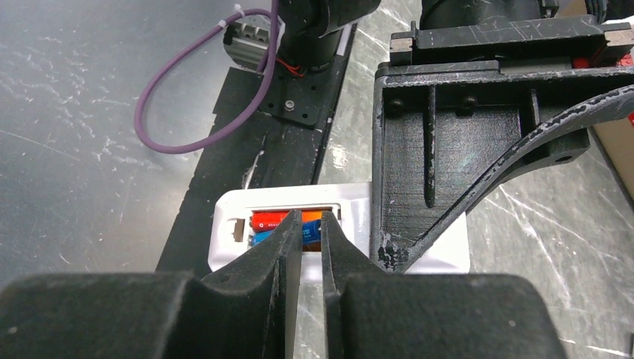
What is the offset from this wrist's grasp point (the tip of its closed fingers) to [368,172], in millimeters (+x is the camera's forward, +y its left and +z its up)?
(224, -59, 25)

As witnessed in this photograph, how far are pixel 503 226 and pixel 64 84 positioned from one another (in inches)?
20.19

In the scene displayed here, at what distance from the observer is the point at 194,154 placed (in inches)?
13.33

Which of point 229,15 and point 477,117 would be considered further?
point 229,15

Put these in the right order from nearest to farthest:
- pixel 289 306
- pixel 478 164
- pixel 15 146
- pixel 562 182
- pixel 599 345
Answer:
pixel 289 306 → pixel 478 164 → pixel 15 146 → pixel 599 345 → pixel 562 182

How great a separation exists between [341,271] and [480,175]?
83 millimetres

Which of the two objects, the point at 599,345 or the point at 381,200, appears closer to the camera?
the point at 381,200

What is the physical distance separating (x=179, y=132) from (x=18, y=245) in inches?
6.67

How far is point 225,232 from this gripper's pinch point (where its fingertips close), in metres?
0.049

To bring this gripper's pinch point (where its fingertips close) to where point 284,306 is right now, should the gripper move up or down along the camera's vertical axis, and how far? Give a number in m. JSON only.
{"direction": "down", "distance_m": 0.019}

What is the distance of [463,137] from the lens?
0.138m

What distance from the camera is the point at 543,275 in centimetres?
37.0

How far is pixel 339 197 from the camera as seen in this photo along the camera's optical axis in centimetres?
16.0

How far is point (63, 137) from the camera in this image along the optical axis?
12.64 inches

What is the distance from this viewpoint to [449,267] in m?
0.136

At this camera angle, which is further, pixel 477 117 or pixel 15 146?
pixel 15 146

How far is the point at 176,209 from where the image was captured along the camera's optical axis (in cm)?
31.6

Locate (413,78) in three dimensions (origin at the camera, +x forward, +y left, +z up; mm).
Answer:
(135, -38, 41)

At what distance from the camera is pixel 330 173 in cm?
36.4

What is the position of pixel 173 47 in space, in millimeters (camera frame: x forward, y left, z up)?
(376, 174, 152)

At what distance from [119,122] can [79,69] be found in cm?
8.0

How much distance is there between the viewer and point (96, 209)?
11.98 inches

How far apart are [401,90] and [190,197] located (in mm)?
254

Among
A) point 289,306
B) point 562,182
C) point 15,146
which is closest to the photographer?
point 289,306

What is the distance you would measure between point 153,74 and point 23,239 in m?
0.202

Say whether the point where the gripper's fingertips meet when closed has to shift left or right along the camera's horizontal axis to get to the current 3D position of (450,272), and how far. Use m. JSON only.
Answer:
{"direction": "right", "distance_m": 0.059}

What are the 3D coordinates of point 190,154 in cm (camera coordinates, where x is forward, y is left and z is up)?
(33.8, 13.8, 2.5)
